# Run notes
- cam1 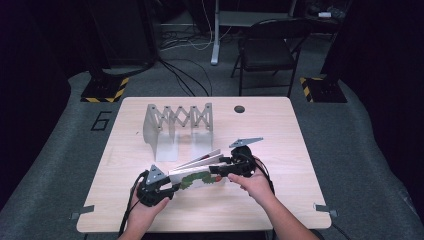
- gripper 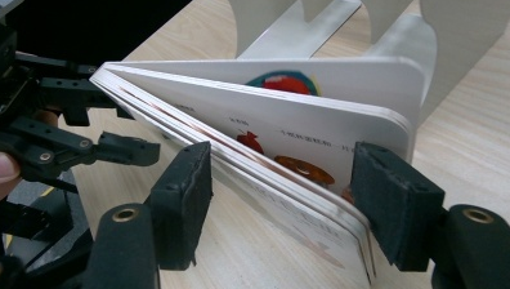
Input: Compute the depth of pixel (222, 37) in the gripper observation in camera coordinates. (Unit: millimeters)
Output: Looking through the camera, pixel (222, 37) in the gripper observation is about 379 millimetres away.
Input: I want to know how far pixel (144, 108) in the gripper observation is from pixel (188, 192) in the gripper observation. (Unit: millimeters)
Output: Measured point to point, pixel (144, 108) in the gripper observation and pixel (188, 192) in the gripper observation are 109 millimetres apart.
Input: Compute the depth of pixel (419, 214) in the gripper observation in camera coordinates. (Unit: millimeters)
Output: The z-distance from the camera to pixel (419, 214) in the gripper observation is 68 millimetres.
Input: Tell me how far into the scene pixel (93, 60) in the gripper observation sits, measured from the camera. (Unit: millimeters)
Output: The z-distance from the camera to pixel (93, 60) in the gripper observation is 532 millimetres.
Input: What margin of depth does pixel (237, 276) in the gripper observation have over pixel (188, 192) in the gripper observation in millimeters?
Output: The range offset of pixel (237, 276) in the gripper observation beyond pixel (188, 192) in the gripper observation is 135 millimetres.
